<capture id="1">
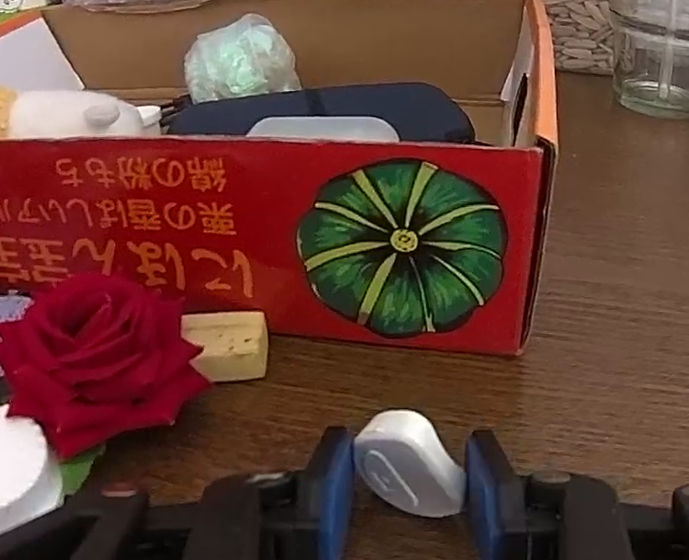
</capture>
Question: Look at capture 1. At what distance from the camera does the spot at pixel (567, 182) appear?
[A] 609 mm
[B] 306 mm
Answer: B

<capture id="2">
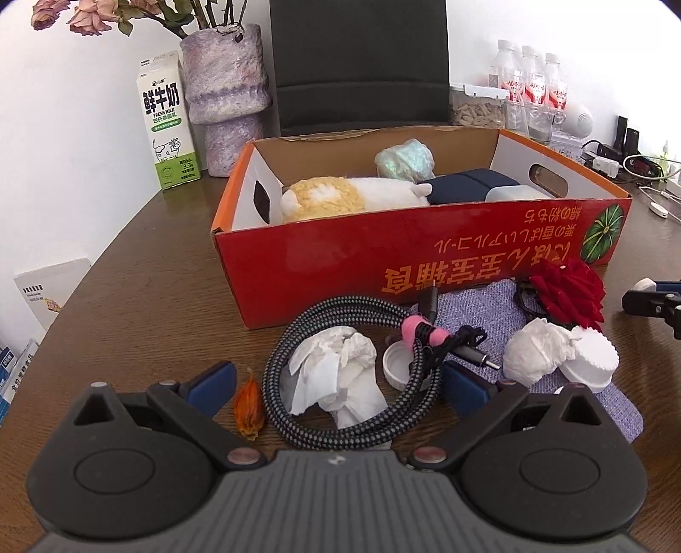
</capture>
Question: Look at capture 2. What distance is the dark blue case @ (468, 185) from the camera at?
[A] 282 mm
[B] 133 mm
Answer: A

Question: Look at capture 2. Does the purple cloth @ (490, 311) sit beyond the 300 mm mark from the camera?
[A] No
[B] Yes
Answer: A

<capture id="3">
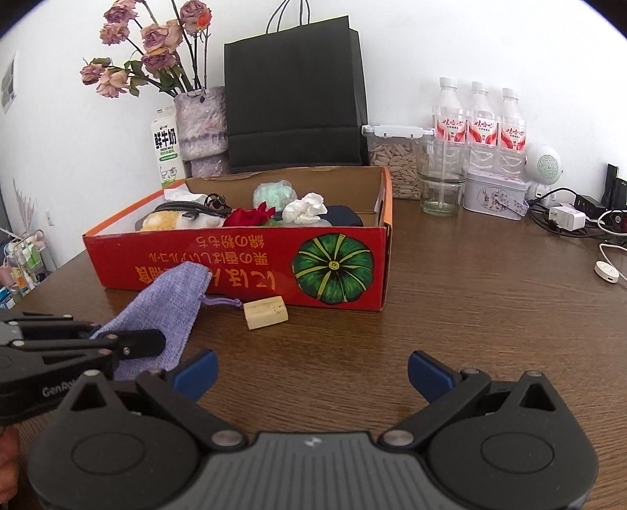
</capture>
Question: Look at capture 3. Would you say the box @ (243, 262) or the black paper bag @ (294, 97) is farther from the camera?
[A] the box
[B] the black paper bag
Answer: B

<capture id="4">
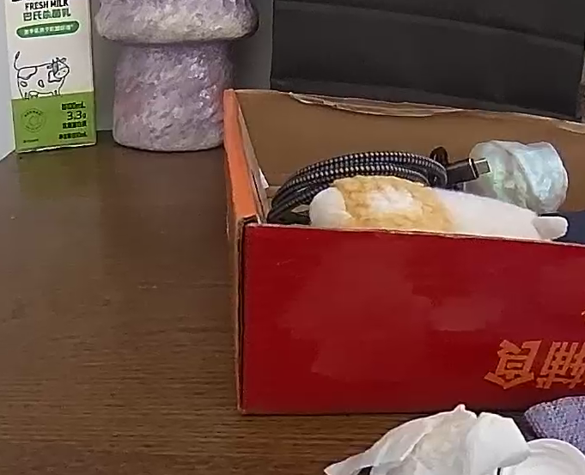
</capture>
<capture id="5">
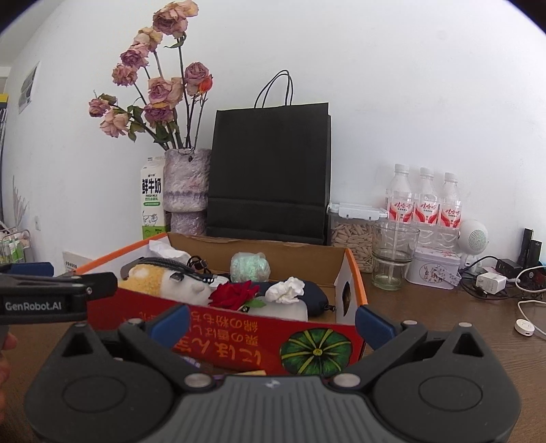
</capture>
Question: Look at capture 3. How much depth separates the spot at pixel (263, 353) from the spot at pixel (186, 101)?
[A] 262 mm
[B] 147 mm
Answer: A

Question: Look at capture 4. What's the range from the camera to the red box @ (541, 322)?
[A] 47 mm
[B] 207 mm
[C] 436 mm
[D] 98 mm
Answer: B

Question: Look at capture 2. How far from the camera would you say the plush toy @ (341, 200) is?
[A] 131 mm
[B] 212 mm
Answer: B

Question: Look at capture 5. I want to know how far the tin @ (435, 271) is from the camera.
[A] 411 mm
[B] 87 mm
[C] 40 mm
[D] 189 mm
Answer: A

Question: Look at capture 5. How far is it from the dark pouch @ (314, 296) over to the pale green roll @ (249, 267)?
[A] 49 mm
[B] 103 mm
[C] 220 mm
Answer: B

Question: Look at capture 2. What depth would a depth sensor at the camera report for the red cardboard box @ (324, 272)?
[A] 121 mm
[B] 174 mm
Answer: B

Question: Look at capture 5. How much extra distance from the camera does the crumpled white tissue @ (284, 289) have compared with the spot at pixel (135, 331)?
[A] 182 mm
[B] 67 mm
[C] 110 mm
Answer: A

